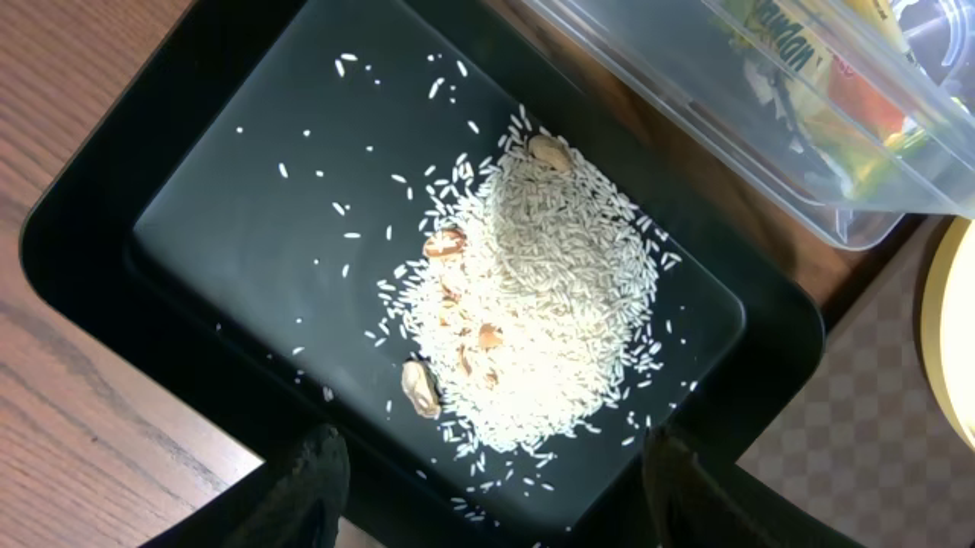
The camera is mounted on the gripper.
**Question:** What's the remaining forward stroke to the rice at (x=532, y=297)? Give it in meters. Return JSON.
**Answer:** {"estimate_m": 0.127}

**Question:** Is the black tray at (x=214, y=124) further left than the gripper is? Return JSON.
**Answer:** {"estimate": true}

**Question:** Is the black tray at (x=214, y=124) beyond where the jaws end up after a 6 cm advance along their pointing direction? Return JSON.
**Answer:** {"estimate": true}

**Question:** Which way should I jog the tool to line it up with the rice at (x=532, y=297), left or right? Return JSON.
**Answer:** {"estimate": "right"}

